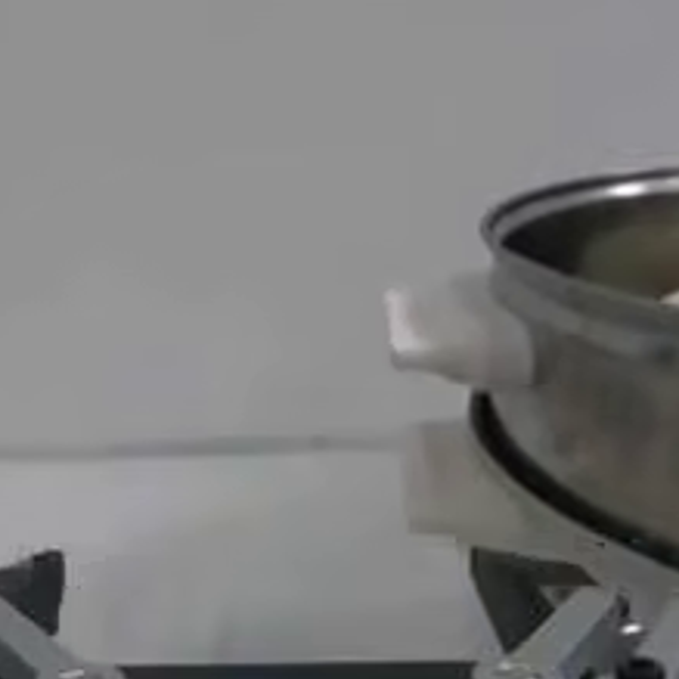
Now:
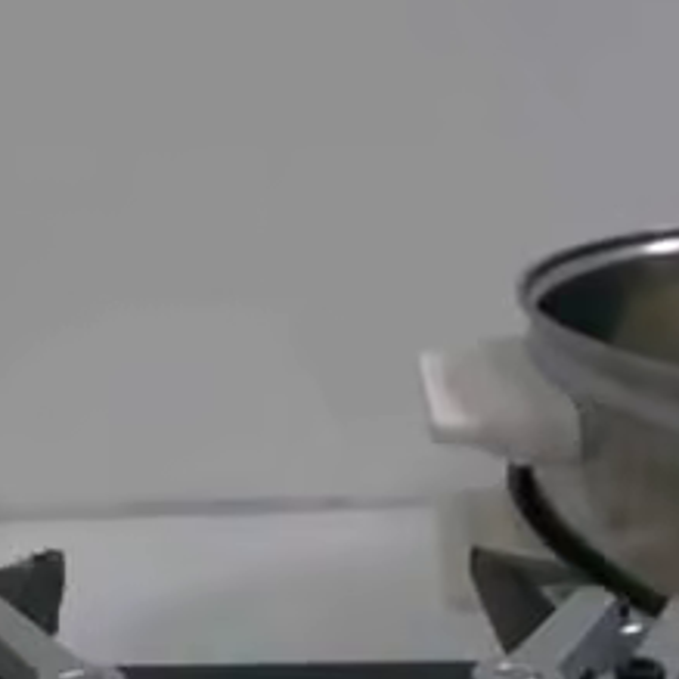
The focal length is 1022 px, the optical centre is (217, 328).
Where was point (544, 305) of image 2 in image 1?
[508, 242]
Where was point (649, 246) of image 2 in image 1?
[613, 189]
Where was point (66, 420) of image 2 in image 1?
[54, 360]
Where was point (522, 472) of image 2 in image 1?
[482, 402]
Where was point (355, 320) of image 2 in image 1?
[338, 265]
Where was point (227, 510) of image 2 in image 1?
[211, 449]
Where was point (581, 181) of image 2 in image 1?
[564, 129]
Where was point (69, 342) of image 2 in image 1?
[57, 283]
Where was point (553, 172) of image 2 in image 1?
[536, 119]
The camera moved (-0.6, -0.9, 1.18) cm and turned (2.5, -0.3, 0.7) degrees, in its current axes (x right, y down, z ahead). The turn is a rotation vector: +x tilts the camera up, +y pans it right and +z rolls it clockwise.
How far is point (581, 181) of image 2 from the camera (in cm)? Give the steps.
Same point in image 1: (564, 129)
Lens distortion: small
Corrected for the turn = (564, 129) rotated by (-2.5, 0.3, -0.7) degrees = (565, 170)
Parallax in x = 565 - 581 = -16 px
Pixels from centre = 565 - 217 = 348 px
Depth = (focal length * move right - pixels from centre * move ahead) / parallax = (1022 * (-0.6) - 348 * 1.18) / (-16) = (-613.2 - 410.64) / (-16) = -1023.84 / (-16) = 64.0 cm
